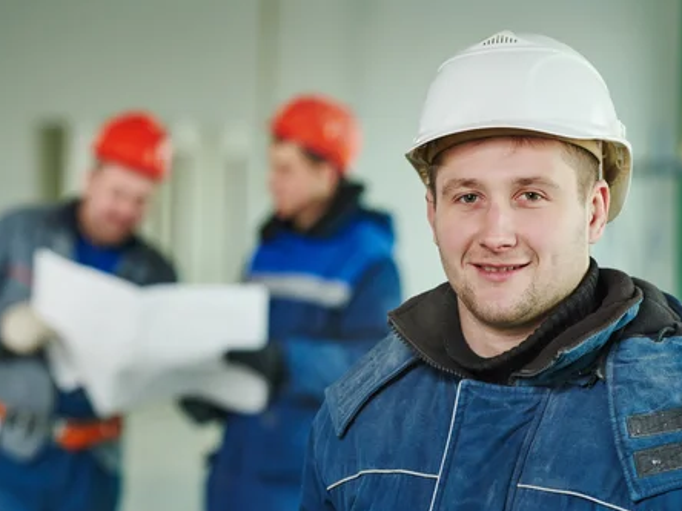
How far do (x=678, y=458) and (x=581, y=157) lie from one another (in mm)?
421

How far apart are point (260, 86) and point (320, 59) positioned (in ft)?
1.86

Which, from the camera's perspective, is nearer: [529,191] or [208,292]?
[529,191]

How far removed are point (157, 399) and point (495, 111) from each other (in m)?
1.79

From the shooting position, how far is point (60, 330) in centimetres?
282

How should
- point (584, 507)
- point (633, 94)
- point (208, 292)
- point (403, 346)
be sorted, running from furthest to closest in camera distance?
point (633, 94) → point (208, 292) → point (403, 346) → point (584, 507)

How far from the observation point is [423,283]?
7676 millimetres

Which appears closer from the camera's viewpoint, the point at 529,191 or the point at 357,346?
the point at 529,191

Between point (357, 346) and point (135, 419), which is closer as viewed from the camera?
point (357, 346)

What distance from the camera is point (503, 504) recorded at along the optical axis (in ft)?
4.18

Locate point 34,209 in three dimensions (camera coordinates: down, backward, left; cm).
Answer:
(-14, -311, 92)

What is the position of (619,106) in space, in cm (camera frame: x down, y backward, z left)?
(-104, -728, -196)

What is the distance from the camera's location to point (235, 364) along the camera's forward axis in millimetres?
2878

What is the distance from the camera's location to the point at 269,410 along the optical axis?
2.91m

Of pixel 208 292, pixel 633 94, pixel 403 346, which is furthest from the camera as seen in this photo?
pixel 633 94

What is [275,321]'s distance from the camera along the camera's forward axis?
2940mm

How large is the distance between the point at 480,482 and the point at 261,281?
5.77ft

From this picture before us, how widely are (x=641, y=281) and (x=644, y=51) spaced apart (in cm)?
642

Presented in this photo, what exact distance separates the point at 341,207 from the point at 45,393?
0.99 metres

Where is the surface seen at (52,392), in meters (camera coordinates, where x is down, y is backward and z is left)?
(0.39, -2.93, 0.81)

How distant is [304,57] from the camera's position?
7.95 meters

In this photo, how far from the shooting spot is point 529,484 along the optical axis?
126 centimetres

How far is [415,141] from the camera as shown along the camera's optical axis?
1.45m
